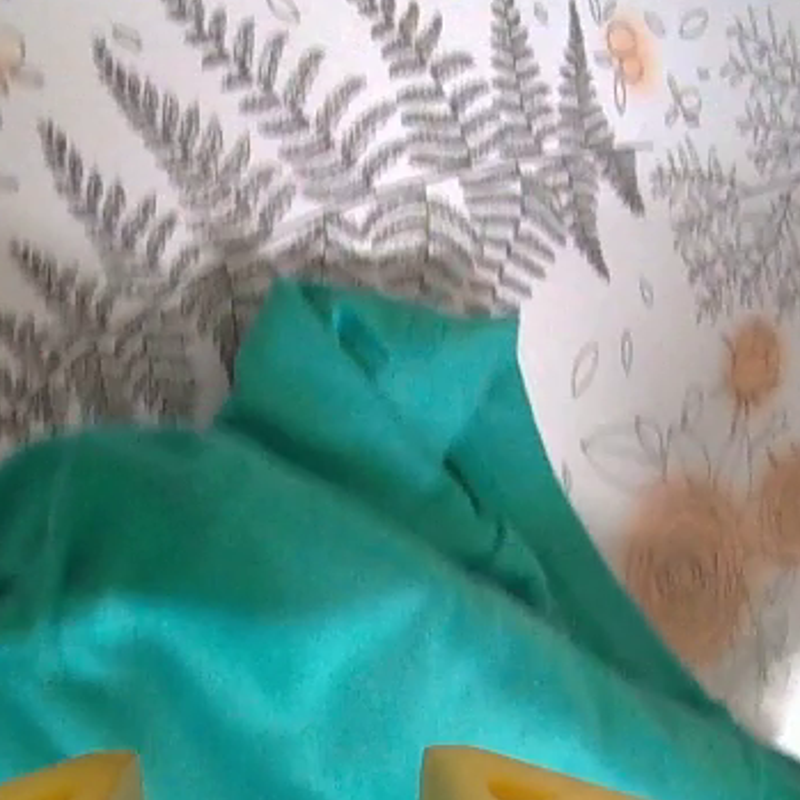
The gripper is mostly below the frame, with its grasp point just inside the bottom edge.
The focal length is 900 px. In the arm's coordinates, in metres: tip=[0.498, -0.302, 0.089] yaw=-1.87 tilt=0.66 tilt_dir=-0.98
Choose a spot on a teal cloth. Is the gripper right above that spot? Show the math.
Teal cloth: at (287, 610)
Where the gripper would land: (156, 707)
Error right in the picture ≈ 0.018 m
Error up in the picture ≈ 0.013 m
Picture right, in the arm's axes = (cos(yaw), sin(yaw)) = (cos(-1.87), sin(-1.87)) = (-0.295, -0.956)
Picture up, in the arm's axes = (-sin(yaw), cos(yaw)) = (0.956, -0.295)
Move = error right × picture right + error up × picture up = 0.018 × (-0.295, -0.956) + 0.013 × (0.956, -0.295) = (0.007, -0.021) m
Target = tip + move = (0.498, -0.302) + (0.007, -0.021) = (0.505, -0.323) m
Distance to move = √(0.007² + (-0.021)²) = 0.022 m
Lined up (within 0.02 m)? 0.022 ≥ 0.02, so no
